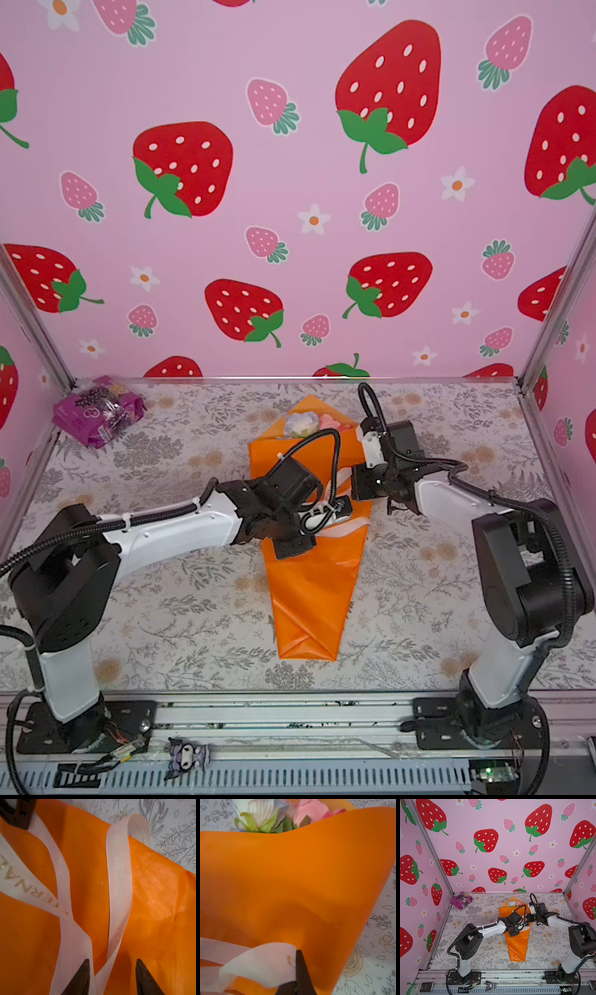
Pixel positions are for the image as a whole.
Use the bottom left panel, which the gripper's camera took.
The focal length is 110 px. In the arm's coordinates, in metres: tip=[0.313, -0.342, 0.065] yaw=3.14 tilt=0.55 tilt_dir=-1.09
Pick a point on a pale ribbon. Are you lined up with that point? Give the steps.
Pale ribbon: at (119, 880)
Where the gripper would land: (118, 952)
Offset right in the picture ≈ 0.002 m
Offset up in the picture ≈ 0.072 m
Picture right, in the arm's axes = (cos(yaw), sin(yaw)) = (cos(3.14), sin(3.14)) = (-1.000, 0.002)
Picture up, in the arm's axes = (-sin(yaw), cos(yaw)) = (-0.002, -1.000)
Move = offset right × picture right + offset up × picture up = 0.002 × (-1.000, 0.002) + 0.072 × (-0.002, -1.000) = (-0.002, -0.072) m
Goal = tip + move = (0.313, -0.342) + (-0.002, -0.072) = (0.311, -0.414) m
Length of the move = √((-0.002)² + (-0.072)²) = 0.072 m
Lined up (within 0.02 m)? 0.072 ≥ 0.02, so no
